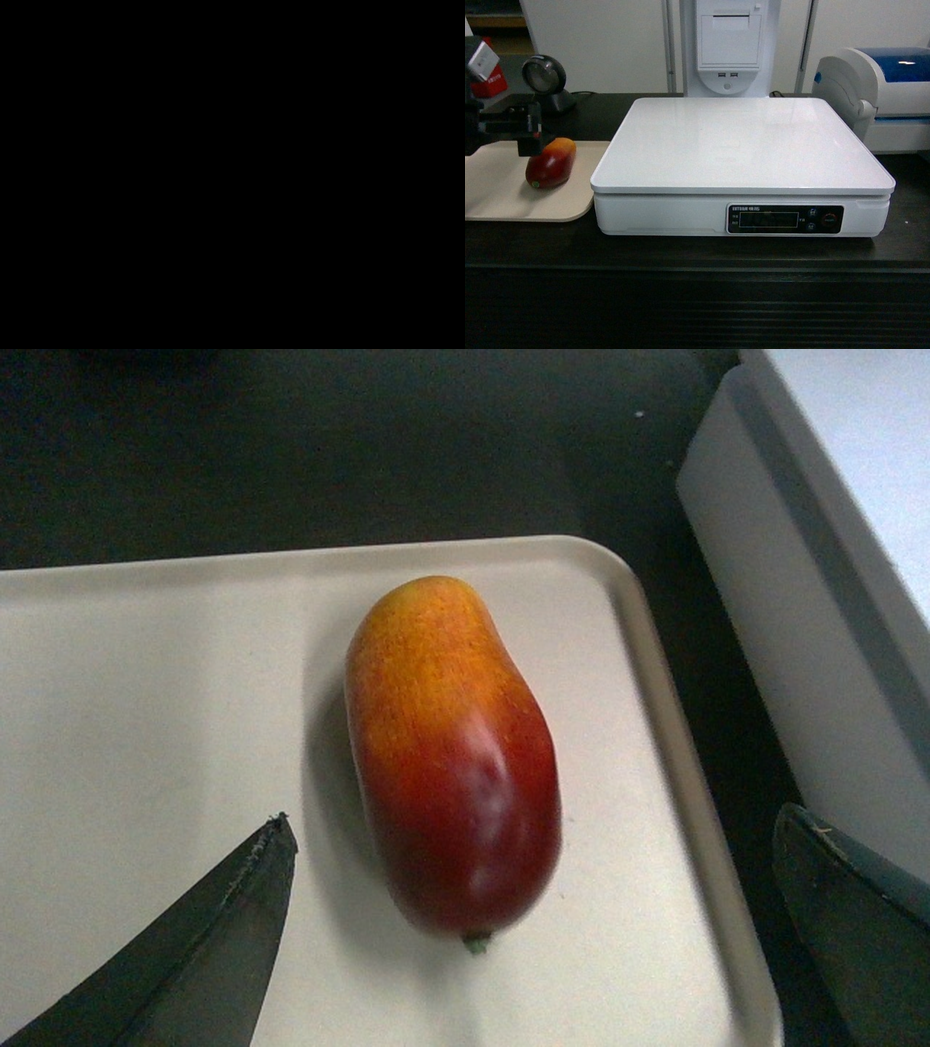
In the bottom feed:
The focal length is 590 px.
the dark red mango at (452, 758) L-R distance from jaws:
left 1.6 centimetres
